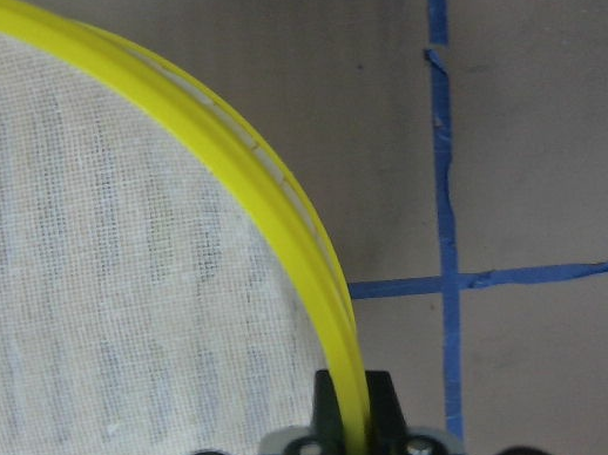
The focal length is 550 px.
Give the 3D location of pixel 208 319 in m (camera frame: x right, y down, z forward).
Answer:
(-0.026, 0.025, 0.147)

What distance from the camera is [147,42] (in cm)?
29.4

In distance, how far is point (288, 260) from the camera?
4.22 inches

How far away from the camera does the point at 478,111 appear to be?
29.6cm

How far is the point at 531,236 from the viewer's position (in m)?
0.31

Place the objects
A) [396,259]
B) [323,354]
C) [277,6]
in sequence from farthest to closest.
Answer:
1. [396,259]
2. [277,6]
3. [323,354]

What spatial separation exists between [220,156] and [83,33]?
3.4cm

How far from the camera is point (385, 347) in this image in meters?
0.33

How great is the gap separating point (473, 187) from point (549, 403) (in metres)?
0.14

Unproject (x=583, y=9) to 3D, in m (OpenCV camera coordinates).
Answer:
(0.149, -0.116, 0.284)

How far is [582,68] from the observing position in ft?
0.95

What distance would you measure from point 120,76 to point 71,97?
38 millimetres

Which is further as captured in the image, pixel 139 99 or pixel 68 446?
pixel 68 446

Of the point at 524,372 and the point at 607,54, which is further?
the point at 524,372

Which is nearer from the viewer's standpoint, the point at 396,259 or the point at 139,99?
the point at 139,99

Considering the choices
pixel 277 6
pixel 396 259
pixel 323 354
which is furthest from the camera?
pixel 396 259

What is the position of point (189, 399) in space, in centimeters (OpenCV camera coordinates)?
(-3.2, 4.7, 15.3)

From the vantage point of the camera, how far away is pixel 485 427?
334mm

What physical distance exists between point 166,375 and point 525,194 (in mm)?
230

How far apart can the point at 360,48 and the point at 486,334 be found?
180mm

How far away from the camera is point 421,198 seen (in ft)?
1.01

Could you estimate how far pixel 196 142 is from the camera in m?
0.10

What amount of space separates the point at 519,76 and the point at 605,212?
0.09 metres
